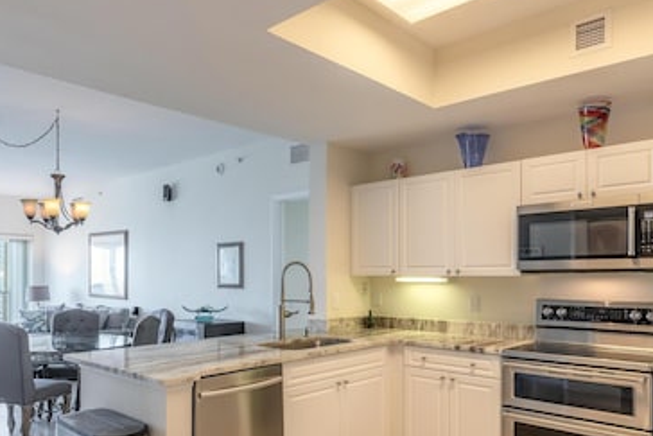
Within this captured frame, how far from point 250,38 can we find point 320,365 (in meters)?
1.92

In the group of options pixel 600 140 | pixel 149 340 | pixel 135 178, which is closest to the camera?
pixel 600 140

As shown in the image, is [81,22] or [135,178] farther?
[135,178]

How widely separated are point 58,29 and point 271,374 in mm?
1981

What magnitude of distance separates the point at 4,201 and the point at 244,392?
27.6 ft

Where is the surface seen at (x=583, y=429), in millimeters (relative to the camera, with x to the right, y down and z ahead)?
(1435, 1198, 2957)

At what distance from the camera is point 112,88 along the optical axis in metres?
3.03

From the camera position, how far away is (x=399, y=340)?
375cm

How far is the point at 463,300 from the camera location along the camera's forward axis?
4.10m

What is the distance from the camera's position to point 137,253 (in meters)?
7.47

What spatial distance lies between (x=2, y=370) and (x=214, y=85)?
2.65 m

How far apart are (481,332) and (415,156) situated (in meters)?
1.51

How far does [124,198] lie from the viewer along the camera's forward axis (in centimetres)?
781

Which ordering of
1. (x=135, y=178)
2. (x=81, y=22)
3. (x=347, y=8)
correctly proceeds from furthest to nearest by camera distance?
(x=135, y=178)
(x=347, y=8)
(x=81, y=22)

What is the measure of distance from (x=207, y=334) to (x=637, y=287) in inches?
159

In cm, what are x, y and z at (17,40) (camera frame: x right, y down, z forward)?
(-143, -81, 238)

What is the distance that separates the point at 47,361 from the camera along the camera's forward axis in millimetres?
4100

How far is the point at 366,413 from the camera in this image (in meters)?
3.53

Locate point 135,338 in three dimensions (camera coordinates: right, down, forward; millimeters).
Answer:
(-1682, 1057, 4365)

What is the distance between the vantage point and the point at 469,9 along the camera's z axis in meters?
3.10

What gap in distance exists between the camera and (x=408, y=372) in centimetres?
370

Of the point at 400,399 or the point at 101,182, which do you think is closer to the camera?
the point at 400,399

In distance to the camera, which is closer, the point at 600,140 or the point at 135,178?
the point at 600,140
